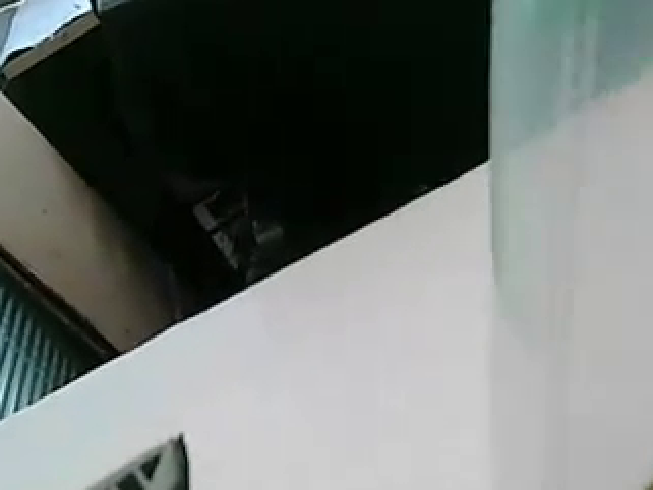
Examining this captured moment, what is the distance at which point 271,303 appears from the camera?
0.60m

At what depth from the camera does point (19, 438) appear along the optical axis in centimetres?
61.7

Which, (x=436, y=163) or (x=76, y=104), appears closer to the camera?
(x=436, y=163)

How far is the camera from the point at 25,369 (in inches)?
48.94

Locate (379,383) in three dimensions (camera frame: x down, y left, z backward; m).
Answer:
(0.072, -0.028, -0.479)

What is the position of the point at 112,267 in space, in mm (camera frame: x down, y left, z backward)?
(39, 379, -1607)

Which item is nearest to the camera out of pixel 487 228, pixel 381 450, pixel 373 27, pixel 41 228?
pixel 381 450

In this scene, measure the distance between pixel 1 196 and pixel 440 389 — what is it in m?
1.09

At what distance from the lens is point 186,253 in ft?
6.06

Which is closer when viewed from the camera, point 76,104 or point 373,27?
point 373,27

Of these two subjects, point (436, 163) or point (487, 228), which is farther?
point (436, 163)

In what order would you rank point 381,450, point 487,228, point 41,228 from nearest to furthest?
point 381,450 → point 487,228 → point 41,228

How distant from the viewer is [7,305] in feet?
4.23

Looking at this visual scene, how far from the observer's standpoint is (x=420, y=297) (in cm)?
52.3

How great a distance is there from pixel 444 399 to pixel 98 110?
1.36 m

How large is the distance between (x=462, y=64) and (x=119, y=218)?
1106 millimetres

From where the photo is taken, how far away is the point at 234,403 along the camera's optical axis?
52.5 cm

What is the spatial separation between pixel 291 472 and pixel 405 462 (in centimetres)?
6.3

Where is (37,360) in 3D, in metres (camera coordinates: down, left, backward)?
(0.166, 0.415, -1.284)

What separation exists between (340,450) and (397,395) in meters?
0.04

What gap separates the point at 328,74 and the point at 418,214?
7.42 inches

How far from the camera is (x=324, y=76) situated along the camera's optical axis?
2.411 ft

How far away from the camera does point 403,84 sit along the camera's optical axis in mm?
757
